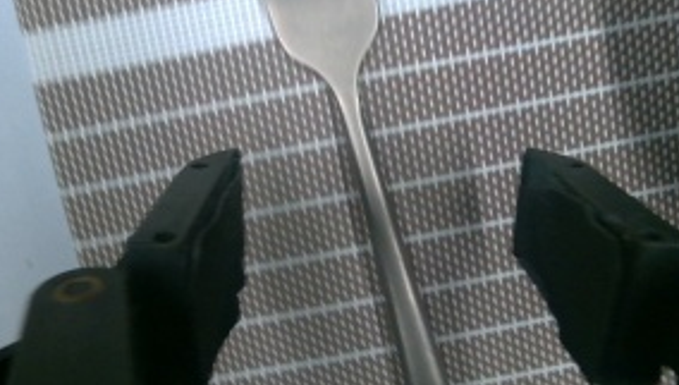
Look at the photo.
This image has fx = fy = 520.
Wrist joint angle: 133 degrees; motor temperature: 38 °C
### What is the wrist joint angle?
The wrist joint angle is 133 degrees.

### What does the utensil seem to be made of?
It seems to be made of metal.

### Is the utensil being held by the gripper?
No, it is lying on the mat between the open fingers.

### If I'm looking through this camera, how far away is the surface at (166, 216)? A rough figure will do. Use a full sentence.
In this image, the depth of the surface at (166, 216) is roughly 3 inches.

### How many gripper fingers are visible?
Two gripper fingers are visible.

